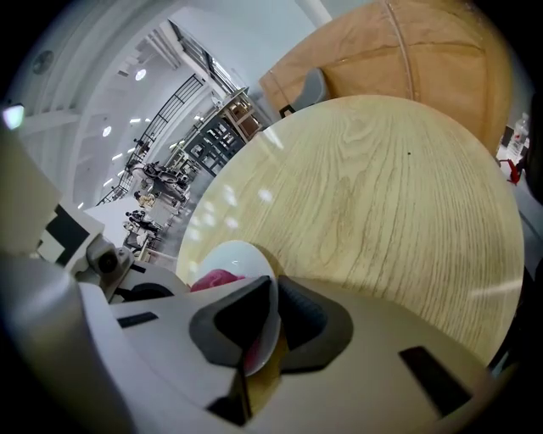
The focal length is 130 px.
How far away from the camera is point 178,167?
12.114ft

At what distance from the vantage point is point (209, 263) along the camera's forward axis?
0.157 meters

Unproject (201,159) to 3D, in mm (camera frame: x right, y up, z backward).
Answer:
(-1364, 1038, -2184)

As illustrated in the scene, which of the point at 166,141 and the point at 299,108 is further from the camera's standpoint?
the point at 166,141

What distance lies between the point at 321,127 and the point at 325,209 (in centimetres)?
18.4

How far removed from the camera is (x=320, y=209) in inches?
5.02

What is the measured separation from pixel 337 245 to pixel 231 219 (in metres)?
0.175

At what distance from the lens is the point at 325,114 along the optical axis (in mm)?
229

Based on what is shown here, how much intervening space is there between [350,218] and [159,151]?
5.686m

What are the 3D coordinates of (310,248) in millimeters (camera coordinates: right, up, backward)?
(36, -33, -113)

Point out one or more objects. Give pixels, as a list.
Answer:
- cloth (215, 279)

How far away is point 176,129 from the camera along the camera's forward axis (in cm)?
333.8

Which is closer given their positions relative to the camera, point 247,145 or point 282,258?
point 282,258

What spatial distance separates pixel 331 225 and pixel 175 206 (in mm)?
3988

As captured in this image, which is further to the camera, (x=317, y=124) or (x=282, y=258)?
(x=317, y=124)

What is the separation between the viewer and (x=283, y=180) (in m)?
0.188

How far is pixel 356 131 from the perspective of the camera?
15.0 centimetres

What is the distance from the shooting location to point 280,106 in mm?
1343
